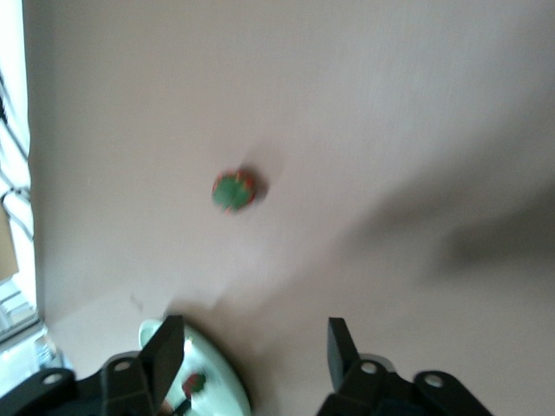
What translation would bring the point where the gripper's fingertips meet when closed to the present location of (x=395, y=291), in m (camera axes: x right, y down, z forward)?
(0.087, -0.006, 0.055)

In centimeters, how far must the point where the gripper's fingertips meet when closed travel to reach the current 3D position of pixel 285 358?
17.6

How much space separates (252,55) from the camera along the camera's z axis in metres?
0.214

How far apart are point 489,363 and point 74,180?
49.3 centimetres

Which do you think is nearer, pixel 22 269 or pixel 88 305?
pixel 88 305

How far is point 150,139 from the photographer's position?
1.025ft

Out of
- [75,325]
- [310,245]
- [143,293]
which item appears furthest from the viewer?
[75,325]

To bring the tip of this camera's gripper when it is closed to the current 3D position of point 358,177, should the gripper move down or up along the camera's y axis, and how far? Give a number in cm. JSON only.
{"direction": "up", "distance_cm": 7.9}

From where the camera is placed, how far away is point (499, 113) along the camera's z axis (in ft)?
0.497

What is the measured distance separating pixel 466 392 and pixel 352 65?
0.514ft

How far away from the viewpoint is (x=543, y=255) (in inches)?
6.41

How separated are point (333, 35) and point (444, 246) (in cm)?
13.2

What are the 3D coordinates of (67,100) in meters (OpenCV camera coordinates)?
(-0.243, -0.125, 0.379)

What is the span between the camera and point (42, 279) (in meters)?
0.753

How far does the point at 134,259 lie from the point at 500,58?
1.388 ft

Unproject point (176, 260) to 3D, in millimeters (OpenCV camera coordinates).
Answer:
(-114, 56, 369)

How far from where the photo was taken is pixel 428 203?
0.185 m

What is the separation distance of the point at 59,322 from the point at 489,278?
0.940 m

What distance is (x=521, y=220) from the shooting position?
6.40 inches

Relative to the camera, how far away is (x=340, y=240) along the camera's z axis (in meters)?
0.229

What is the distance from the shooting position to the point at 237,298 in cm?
32.8

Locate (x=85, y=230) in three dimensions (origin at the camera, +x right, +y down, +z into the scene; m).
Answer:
(-0.288, 0.032, 0.494)

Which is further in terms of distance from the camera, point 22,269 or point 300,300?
point 22,269

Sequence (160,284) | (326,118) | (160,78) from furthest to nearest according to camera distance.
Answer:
(160,284) → (160,78) → (326,118)

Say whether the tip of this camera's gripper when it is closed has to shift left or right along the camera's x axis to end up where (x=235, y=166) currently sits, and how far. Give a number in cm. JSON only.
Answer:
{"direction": "left", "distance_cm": 2.4}

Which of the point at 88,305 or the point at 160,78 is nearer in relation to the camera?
the point at 160,78

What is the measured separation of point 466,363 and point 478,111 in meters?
0.153
